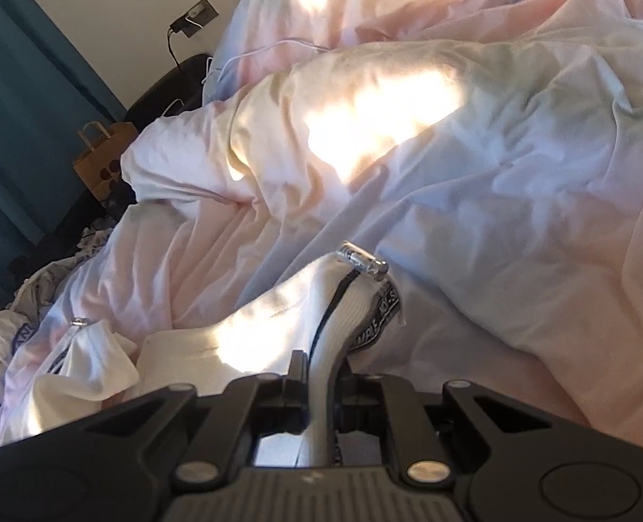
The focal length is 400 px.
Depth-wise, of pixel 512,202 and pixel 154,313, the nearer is pixel 512,202.
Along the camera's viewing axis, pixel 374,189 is 319mm out.
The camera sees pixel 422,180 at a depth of 293mm.
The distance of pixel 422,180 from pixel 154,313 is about 268mm.
